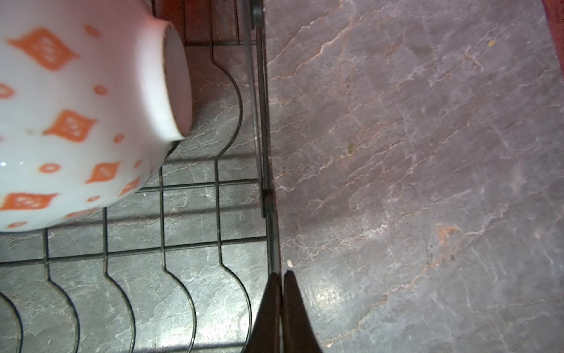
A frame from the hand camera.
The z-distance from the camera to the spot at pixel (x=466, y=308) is 16.0 cm.
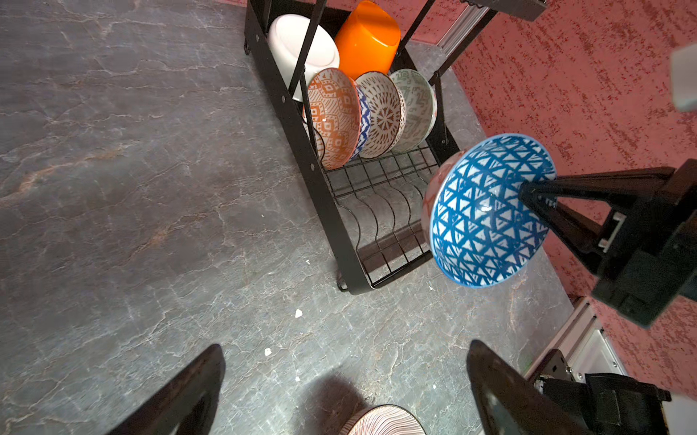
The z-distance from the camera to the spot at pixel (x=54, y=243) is 22.1 cm.
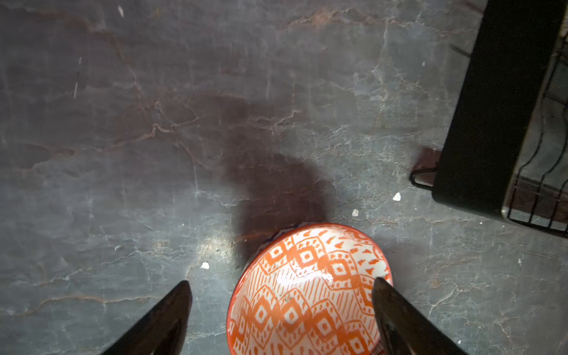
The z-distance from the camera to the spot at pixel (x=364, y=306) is 16.1 cm.
